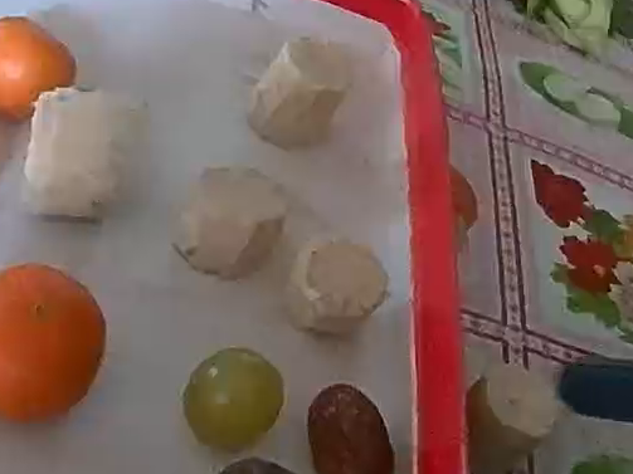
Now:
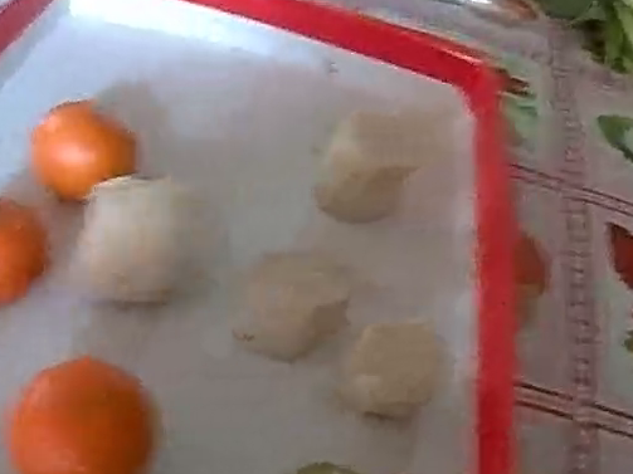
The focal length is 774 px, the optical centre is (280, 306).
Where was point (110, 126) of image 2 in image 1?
[46, 41]
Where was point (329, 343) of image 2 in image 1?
[267, 261]
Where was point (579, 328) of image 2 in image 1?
[509, 259]
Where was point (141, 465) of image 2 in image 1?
[88, 375]
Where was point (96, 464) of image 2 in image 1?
[42, 373]
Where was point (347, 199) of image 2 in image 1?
[281, 123]
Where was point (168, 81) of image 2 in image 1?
[101, 4]
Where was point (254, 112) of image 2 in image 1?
[186, 40]
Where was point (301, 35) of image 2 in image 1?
out of view
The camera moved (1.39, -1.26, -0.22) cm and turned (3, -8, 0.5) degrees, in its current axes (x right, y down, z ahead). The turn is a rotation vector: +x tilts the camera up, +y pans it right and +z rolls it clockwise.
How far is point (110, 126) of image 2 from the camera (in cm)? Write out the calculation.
In image 1: (46, 41)
Lens distortion: too large to triangulate
Depth by eye: about 24.1 cm
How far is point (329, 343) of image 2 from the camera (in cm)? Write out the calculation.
In image 1: (267, 261)
Lens distortion: small
Without the rotation = (267, 261) rotated by (-3, 8, -0.5) degrees = (375, 301)
Shift in x = 375 - 329 = 46 px
Pixels from centre = 375 - 280 = 95 px
Depth = (focal length * move right - pixels from centre * move ahead) / shift = (774 * 1.39 - 95 * (-0.22)) / 46 = (1075.86 - (-20.9)) / 46 = 1096.76 / 46 = 23.8 cm
